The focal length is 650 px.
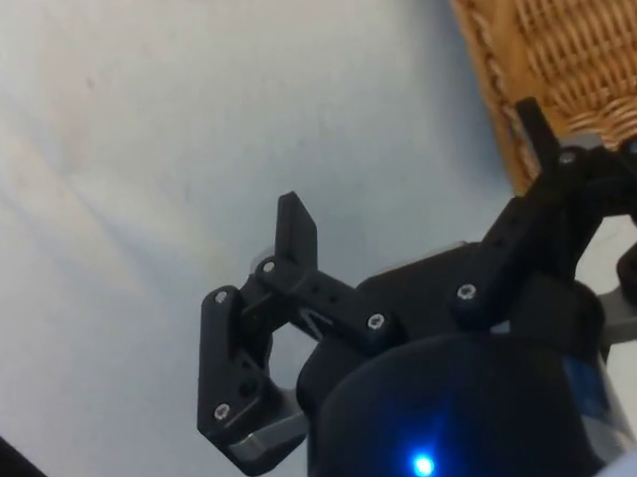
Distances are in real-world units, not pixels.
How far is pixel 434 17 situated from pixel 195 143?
0.509 ft

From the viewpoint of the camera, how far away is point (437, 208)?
1.340 ft

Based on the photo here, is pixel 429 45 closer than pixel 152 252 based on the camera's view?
Yes

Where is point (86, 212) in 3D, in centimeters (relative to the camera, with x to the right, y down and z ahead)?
(-15.1, -1.7, 42.9)

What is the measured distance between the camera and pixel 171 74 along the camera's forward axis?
0.369m

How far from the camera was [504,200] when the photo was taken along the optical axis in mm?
402

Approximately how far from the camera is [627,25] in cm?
32.1

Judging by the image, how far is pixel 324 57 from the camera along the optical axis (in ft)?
1.172

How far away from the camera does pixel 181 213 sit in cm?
42.4

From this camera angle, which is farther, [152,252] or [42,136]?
[152,252]

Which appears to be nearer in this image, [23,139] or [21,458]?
[23,139]

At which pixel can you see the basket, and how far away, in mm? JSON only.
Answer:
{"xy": [585, 47], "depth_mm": 329}

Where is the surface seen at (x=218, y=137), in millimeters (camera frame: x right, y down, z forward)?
(-59, -60, 390)

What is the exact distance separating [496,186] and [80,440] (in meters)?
0.419

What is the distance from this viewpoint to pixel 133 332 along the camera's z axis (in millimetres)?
491

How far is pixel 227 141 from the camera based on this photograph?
1.284ft

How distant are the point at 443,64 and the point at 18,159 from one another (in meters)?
0.262

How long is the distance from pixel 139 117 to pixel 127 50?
39mm
